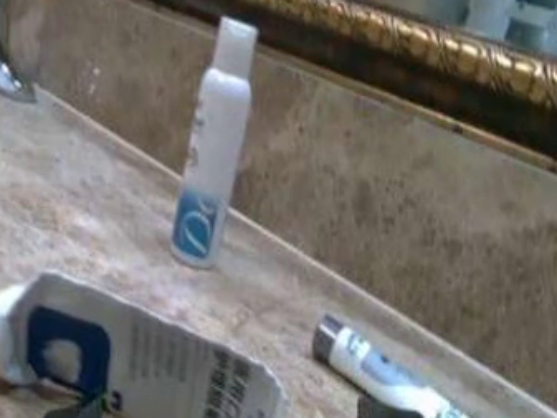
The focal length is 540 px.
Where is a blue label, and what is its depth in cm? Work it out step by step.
Location: (195, 225)
Endpoints: (176, 219), (216, 231)
Size in the image = √((216 − 176)² + (231 − 219)²) = 42 px
Physical size ≈ 3.1 cm
Distance from the camera = focal length × physical size ÷ size in the image = 540 × 3.1 ÷ 42 = 39.9 cm
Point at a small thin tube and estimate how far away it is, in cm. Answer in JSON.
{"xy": [384, 374], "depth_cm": 32.7}
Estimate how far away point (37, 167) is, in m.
0.490
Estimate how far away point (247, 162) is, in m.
0.553
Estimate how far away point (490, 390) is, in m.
0.394
